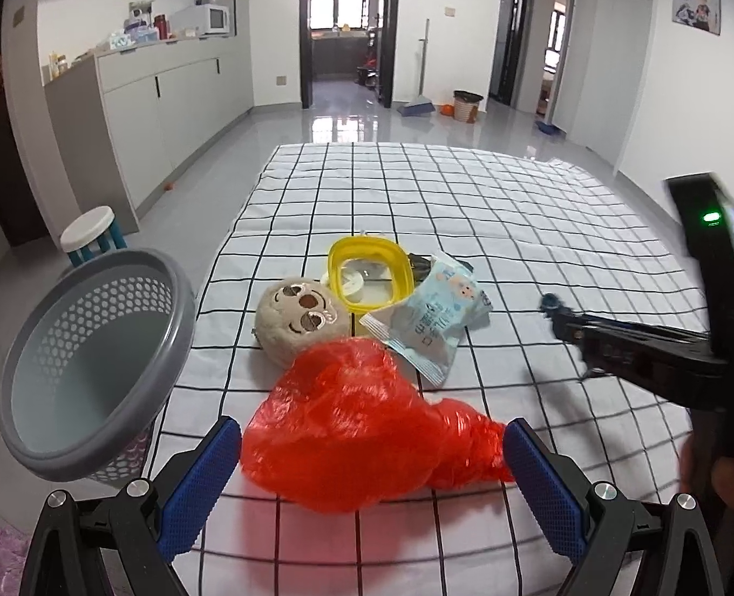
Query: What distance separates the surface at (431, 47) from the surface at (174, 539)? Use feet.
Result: 10.5 ft.
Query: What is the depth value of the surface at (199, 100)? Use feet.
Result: 5.2 ft.
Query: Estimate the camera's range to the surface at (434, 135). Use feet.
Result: 7.1 ft.
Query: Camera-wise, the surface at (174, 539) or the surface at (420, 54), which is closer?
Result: The surface at (174, 539).
